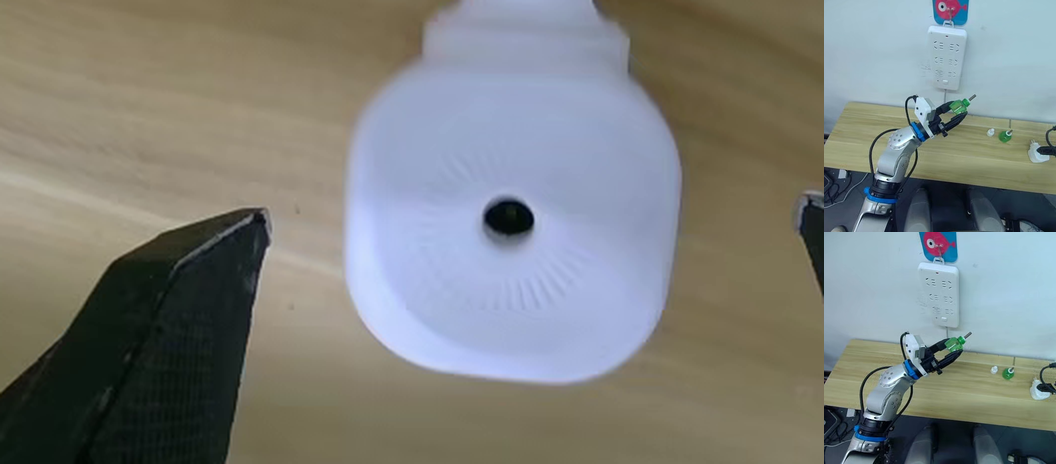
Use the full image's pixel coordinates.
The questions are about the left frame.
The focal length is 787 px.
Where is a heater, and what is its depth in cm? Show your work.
Position in the image: (510, 249)
Opposite edges: (368, 103), (671, 130)
Size in the image = √((671 - 368)² + (130 - 103)²) = 304 px
Real size ≈ 4.8 cm
Distance = focal length × real size / size in the image = 787 × 4.8 / 304 = 12.4 cm
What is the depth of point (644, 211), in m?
0.119
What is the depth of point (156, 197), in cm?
17.6
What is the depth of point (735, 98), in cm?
15.5
